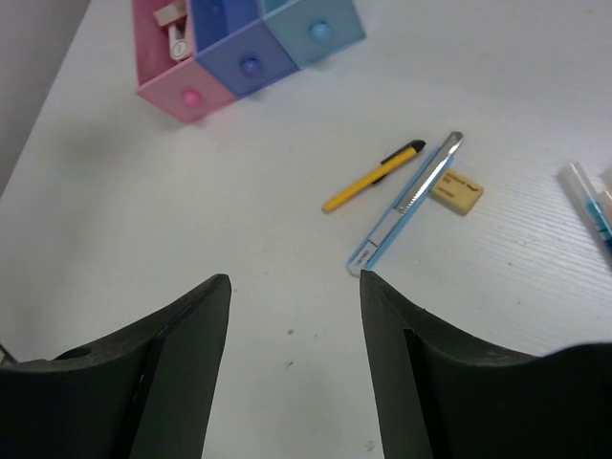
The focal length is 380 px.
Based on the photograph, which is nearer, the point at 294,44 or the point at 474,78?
the point at 474,78

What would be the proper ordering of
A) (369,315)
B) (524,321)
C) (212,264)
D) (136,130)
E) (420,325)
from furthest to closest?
(136,130), (212,264), (524,321), (369,315), (420,325)

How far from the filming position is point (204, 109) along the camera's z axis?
41.7 centimetres

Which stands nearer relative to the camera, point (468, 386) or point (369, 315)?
point (468, 386)

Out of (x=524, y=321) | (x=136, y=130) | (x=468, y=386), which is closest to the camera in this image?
(x=468, y=386)

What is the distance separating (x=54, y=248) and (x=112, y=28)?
32.7cm

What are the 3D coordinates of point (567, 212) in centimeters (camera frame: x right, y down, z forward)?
(18.3, -1.4, 26.4)

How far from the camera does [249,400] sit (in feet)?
1.101

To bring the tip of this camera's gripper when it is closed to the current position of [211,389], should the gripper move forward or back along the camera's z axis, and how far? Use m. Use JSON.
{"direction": "back", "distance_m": 0.028}

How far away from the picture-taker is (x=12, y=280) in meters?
0.518

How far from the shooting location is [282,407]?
32.1 centimetres

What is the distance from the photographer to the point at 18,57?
1.890 feet

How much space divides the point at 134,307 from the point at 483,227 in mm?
360

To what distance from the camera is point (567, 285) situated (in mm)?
255

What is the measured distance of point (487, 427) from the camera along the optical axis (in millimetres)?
51

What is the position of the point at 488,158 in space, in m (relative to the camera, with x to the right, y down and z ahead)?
(0.141, -0.058, 0.293)

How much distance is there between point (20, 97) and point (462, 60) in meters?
0.653

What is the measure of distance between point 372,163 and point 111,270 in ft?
1.066

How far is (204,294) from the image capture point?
11.7 centimetres

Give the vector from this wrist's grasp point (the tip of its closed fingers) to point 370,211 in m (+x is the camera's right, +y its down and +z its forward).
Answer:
(0.059, -0.037, 0.175)

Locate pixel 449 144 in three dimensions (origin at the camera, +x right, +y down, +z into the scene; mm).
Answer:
(115, -70, 304)

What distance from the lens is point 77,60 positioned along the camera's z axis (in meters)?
0.565

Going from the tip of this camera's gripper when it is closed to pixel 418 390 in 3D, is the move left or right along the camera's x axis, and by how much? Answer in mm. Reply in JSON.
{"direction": "right", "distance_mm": 26}

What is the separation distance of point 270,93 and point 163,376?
362 mm

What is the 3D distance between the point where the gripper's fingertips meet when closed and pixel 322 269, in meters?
0.184

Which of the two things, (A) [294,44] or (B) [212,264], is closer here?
(A) [294,44]
